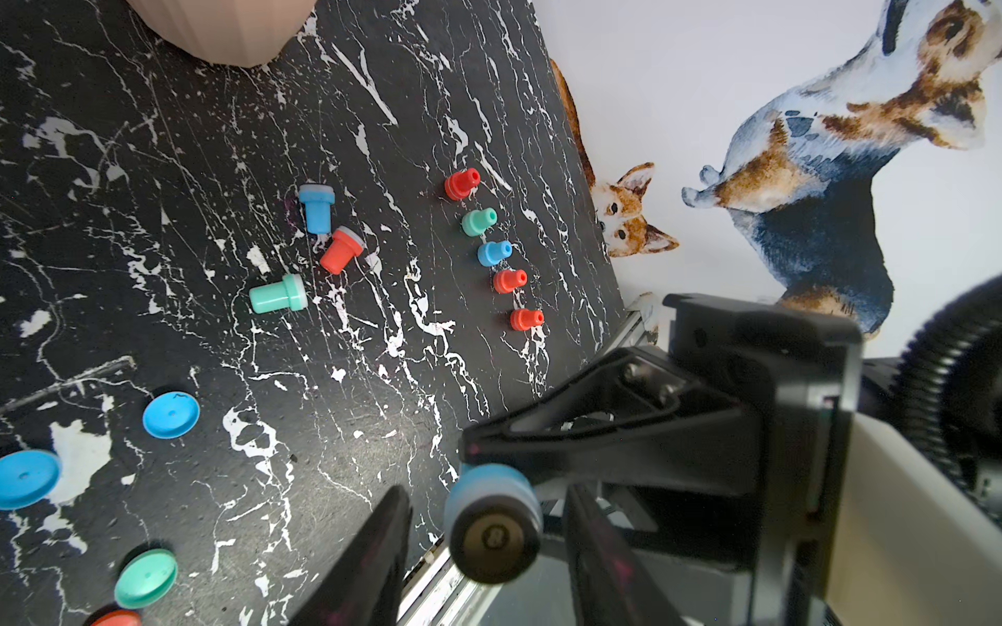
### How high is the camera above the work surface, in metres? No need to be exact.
0.31 metres.

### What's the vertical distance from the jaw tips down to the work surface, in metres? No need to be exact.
0.23 metres.

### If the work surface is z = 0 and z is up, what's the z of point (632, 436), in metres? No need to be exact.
0.26 metres.

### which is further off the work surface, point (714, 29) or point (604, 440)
Point (604, 440).

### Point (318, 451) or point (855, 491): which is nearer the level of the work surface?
Point (318, 451).

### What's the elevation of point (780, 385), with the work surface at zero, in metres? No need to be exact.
0.29 metres.

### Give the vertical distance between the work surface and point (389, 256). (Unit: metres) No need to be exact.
0.00 metres.

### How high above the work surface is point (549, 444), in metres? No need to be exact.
0.24 metres.

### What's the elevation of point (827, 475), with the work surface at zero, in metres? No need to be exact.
0.30 metres.

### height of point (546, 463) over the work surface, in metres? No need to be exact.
0.24 metres.

